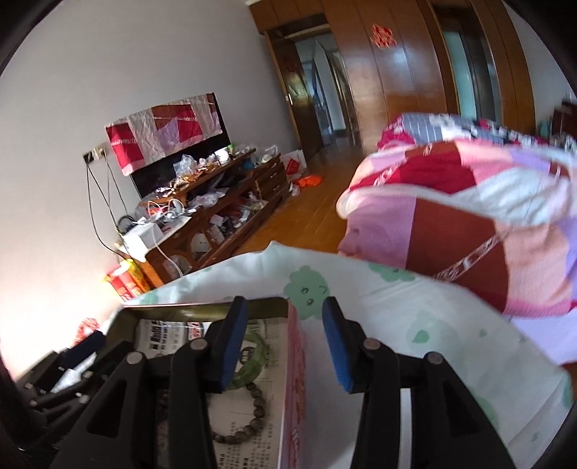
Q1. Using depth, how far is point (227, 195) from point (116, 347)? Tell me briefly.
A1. Approximately 135.5 centimeters.

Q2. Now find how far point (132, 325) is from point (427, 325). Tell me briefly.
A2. Straight line: 29.8 centimeters.

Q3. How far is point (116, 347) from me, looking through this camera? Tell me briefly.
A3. It's 11.5 centimeters away.

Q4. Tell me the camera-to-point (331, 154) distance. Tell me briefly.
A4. 298.1 centimeters, roughly.

